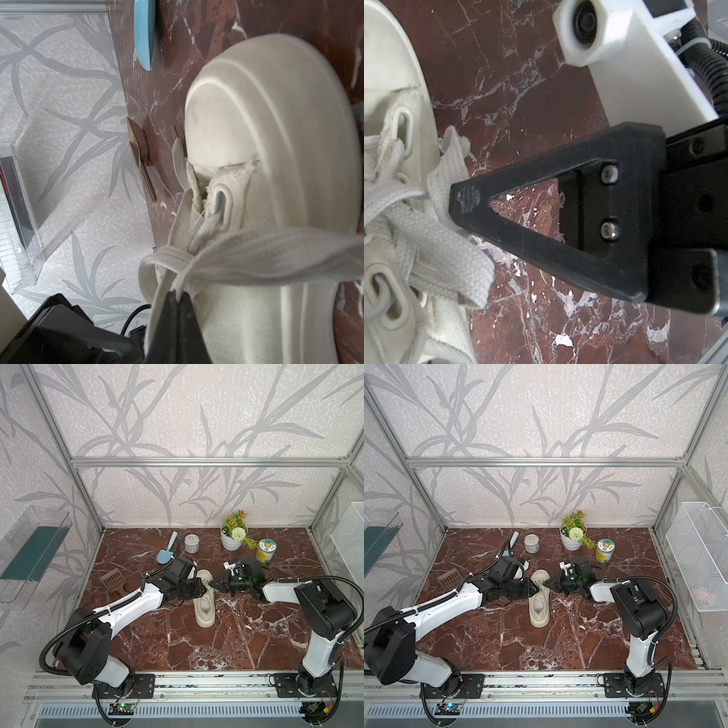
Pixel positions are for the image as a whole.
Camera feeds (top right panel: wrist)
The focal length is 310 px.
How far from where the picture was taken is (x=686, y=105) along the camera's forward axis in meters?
0.15

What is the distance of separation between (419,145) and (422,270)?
6.2 cm

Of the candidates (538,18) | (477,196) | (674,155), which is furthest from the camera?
(538,18)

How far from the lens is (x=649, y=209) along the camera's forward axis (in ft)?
0.44

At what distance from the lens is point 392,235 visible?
0.364ft

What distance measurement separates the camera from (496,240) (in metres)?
0.12

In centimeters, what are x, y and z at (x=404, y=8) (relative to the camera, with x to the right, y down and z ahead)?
(-9.3, -10.7, 19.6)

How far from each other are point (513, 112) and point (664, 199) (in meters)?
0.16

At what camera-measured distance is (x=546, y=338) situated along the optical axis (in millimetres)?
286

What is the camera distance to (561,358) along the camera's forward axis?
11.83 inches

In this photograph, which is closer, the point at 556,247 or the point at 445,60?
the point at 556,247

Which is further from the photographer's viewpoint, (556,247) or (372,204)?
(556,247)

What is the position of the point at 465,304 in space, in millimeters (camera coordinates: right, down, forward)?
(-30, 43, 112)

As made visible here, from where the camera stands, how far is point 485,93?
0.24 m

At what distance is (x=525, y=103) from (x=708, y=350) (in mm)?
510

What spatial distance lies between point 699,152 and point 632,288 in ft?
0.18

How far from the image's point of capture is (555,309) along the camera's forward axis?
0.30 metres

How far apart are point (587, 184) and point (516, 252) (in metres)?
0.04

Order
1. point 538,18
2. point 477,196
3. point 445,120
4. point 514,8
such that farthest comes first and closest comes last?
point 538,18 > point 514,8 > point 445,120 > point 477,196

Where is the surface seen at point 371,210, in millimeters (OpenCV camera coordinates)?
(-62, 9, 100)

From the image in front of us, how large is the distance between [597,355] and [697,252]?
27.2 centimetres

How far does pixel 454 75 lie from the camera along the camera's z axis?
0.734 ft

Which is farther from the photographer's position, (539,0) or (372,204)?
(539,0)
